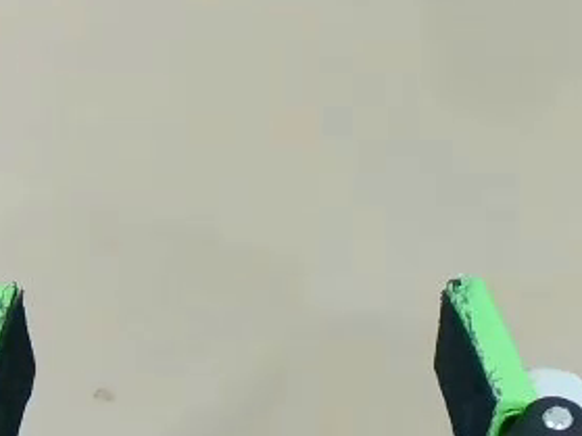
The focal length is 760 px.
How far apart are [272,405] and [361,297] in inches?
3.52

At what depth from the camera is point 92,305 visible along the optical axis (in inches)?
18.88

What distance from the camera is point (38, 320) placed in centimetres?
47.6

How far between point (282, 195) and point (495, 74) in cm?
17.6

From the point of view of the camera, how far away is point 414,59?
521 mm

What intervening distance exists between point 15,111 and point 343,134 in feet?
0.755

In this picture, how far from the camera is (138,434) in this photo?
0.463 m

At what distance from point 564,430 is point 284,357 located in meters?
0.382

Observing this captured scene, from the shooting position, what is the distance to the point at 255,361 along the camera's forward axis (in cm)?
47.5

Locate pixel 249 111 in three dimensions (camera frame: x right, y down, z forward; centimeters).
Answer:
(-2.8, -7.2, 51.0)

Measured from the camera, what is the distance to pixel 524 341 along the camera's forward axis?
1.574 feet

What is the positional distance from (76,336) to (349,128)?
0.228 metres

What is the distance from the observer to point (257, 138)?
507 mm

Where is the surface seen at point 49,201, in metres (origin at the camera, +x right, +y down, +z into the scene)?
(-0.163, -0.009, 0.493)

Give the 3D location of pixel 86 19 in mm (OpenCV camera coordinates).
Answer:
(-149, -142, 523)

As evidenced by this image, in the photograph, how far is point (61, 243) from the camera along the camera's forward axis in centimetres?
48.7

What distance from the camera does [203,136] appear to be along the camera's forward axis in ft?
1.659

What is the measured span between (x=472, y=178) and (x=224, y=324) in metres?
0.191
